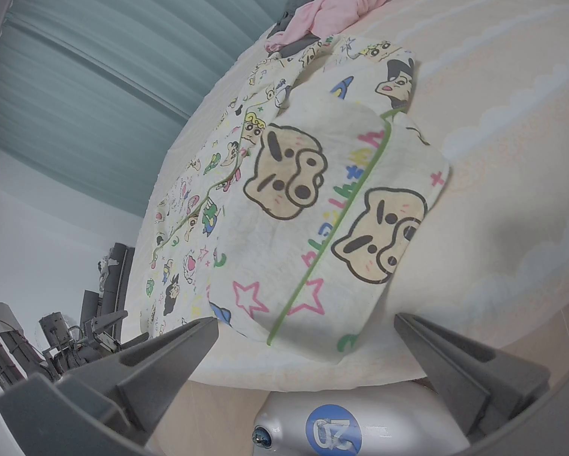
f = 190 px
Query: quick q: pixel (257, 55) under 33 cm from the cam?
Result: no
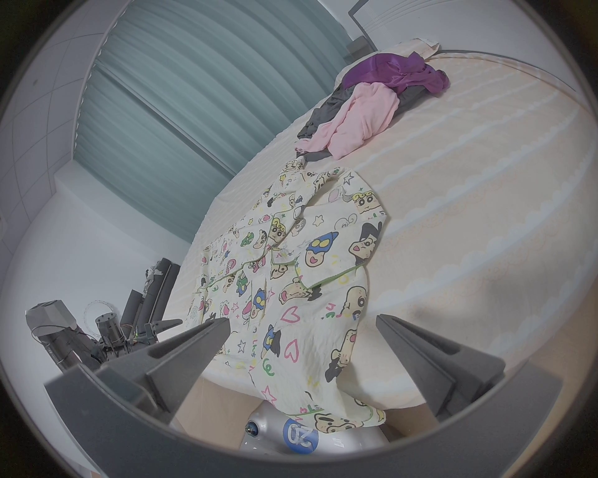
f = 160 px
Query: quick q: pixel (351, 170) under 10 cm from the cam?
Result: no
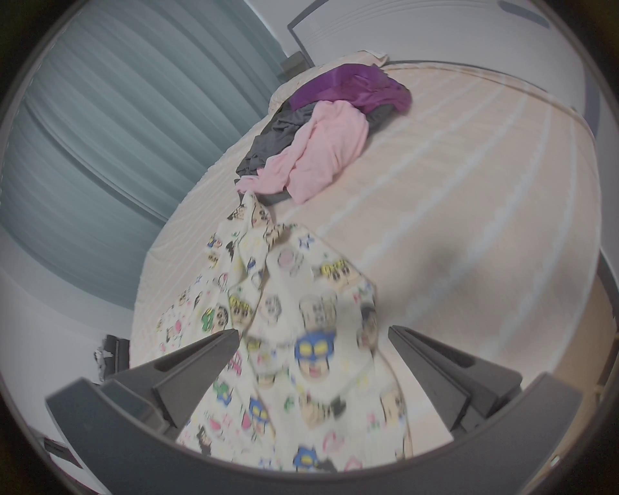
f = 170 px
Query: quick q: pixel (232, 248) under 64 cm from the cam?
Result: yes
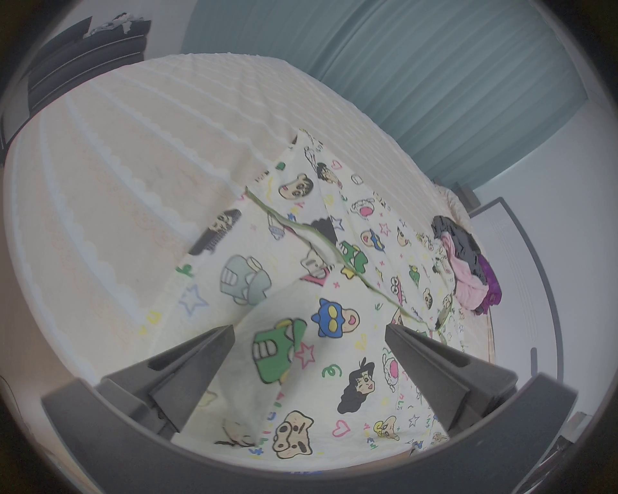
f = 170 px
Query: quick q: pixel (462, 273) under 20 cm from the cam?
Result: no
